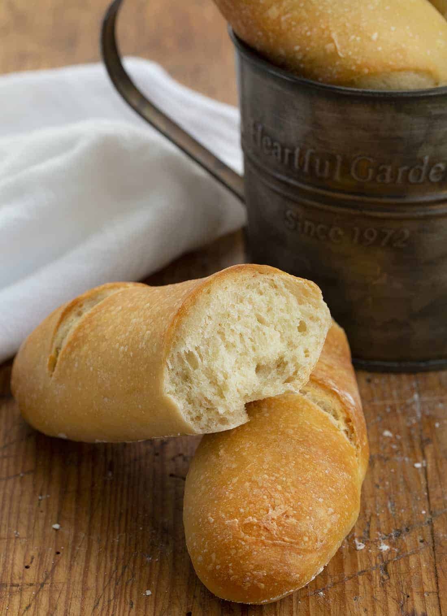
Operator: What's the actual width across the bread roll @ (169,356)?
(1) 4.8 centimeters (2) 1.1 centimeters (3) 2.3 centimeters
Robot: (1)
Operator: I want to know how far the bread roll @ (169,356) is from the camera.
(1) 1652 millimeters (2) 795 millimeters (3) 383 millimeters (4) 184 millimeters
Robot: (3)
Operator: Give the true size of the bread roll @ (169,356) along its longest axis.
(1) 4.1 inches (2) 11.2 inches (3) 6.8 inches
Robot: (1)
